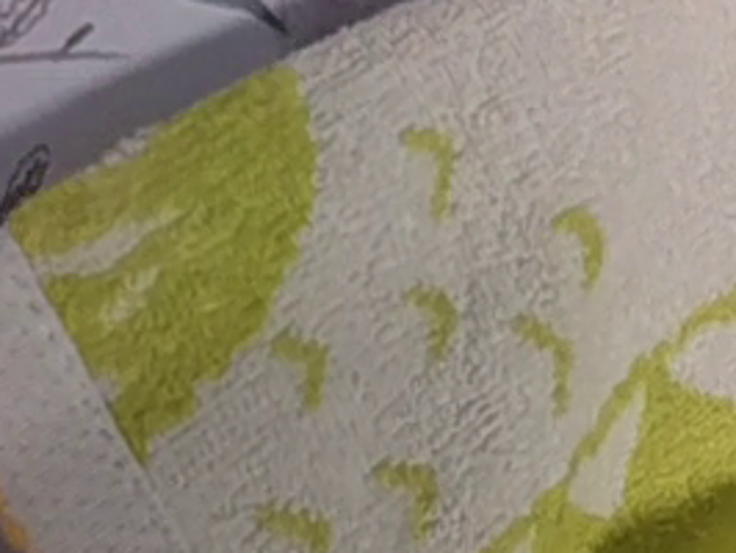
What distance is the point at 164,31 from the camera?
4.58 inches

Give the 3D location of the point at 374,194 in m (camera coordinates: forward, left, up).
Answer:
(0.116, -0.001, 0.010)

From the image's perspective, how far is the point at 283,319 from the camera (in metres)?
0.111

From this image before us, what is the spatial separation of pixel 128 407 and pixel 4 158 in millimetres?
34

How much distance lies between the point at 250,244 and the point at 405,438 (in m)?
0.031

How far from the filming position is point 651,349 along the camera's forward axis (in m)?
0.133

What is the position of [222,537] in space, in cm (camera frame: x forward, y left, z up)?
(10.7, 1.7, -3.0)

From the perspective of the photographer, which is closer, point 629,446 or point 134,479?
point 134,479

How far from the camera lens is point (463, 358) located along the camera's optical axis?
0.393 ft

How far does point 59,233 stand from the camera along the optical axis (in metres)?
0.101

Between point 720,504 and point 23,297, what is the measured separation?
106 millimetres

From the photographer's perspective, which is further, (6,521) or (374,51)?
(374,51)

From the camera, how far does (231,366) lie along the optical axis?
0.108 metres

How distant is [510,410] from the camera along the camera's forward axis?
0.400 ft

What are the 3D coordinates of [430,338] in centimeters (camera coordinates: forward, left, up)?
(11.8, -0.8, -0.8)

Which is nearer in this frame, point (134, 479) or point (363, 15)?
point (134, 479)

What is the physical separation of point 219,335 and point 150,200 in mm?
17

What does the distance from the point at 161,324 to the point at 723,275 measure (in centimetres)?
8.6

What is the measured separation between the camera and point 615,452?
5.09 inches

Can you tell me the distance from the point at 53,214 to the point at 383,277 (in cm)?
4.0

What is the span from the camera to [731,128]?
14.2cm
